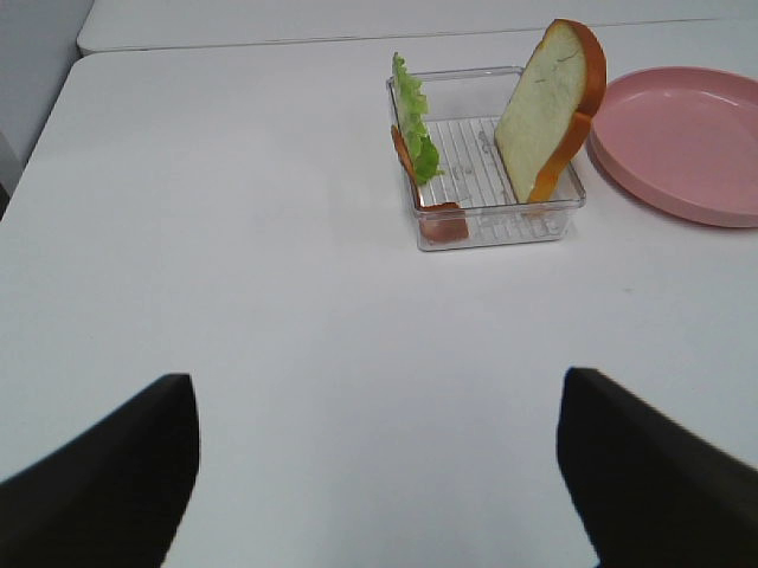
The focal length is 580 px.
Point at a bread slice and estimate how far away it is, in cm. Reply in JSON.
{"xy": [543, 127], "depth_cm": 47.0}
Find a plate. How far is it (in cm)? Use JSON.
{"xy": [675, 129], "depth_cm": 57.0}
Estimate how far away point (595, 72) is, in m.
0.417
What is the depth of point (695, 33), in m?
0.699
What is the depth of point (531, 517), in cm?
34.1
